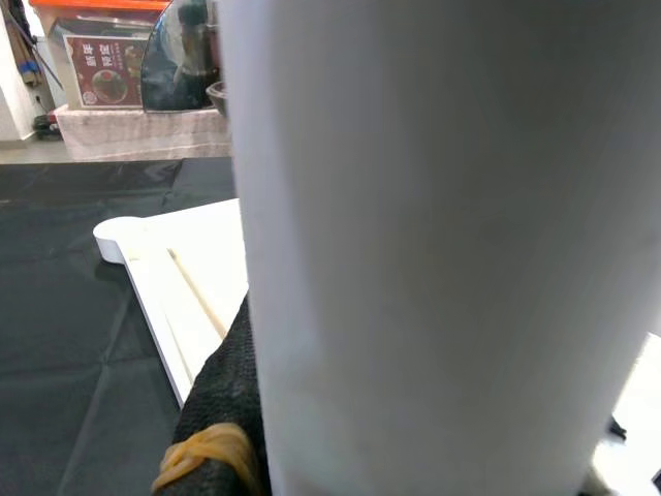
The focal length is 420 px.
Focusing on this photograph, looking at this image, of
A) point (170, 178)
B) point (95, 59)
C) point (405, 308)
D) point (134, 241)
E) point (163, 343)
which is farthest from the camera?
point (95, 59)

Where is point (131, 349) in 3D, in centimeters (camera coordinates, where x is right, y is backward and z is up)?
(-17.1, -35.8, -9.3)

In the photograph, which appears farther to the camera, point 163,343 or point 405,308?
point 163,343

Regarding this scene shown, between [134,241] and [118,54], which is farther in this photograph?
[118,54]

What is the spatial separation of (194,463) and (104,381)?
1.039ft

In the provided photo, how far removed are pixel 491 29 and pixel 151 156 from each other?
1319mm

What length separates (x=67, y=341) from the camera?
364 mm

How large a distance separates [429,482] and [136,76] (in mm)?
1318

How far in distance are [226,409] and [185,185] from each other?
65.8 cm

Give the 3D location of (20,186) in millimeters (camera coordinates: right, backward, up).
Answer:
(-489, -657, 88)

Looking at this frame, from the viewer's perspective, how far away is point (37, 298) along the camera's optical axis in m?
0.415

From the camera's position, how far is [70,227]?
54.2cm

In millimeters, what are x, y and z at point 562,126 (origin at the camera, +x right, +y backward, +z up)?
(23, -41, 12)

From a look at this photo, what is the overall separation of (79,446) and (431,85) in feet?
1.103

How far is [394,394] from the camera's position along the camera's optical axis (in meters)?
0.056

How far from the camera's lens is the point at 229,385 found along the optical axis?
73mm

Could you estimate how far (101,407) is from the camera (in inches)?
12.11

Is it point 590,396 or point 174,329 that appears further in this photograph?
point 174,329

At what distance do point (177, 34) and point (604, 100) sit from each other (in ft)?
4.277

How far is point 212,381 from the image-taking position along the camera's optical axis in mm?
73

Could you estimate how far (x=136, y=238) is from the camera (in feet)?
1.510

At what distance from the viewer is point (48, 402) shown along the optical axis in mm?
310

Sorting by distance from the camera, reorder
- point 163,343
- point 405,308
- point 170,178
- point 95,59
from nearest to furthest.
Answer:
point 405,308, point 163,343, point 170,178, point 95,59
